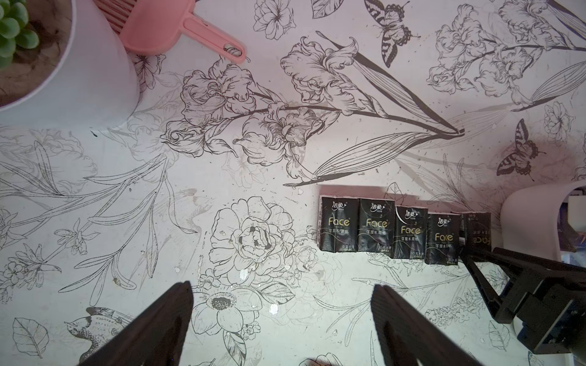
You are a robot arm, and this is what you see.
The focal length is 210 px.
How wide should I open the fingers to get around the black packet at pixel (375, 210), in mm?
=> 47 mm
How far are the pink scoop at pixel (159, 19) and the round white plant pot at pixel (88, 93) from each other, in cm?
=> 13.8 cm
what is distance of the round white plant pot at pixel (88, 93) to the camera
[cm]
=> 16.5 cm
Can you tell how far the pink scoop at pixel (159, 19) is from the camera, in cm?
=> 24.4 cm
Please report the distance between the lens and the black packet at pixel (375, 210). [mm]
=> 253 mm
